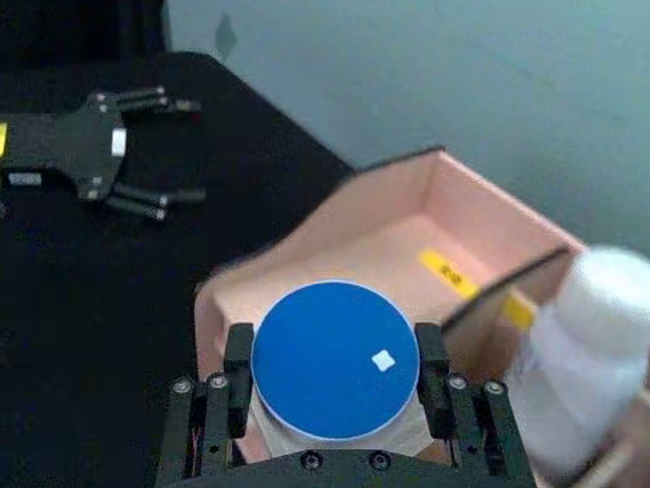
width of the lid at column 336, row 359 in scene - 0.05 m
